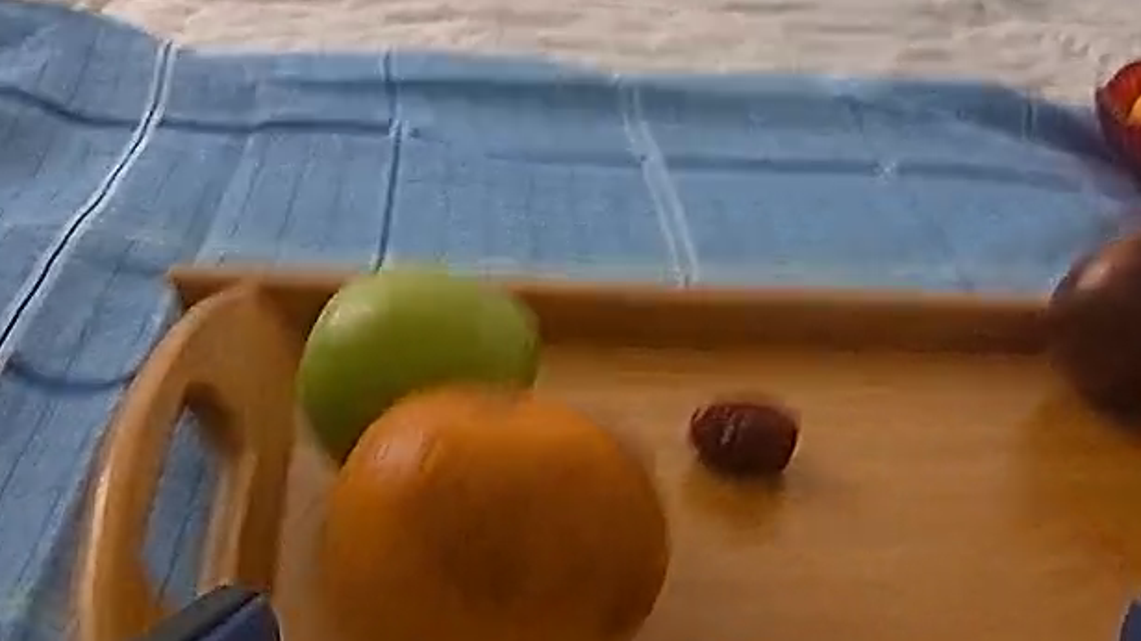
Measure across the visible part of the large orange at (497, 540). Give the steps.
True span ≈ 6.7 cm
Endpoints: (319, 535), (669, 545)
Span in pixels = √((669 − 319)² + (545 − 535)²) = 350 px
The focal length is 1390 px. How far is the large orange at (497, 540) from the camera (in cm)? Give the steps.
Depth = focal length × true span / span in pixels = 1390 × 6.7 / 350 = 26.6 cm
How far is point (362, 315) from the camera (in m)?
0.31
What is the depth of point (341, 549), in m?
0.25
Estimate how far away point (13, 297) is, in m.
0.38
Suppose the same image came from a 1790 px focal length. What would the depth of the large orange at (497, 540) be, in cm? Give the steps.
Depth = focal length × true span / span in pixels = 1790 × 6.7 / 350 = 34.3 cm
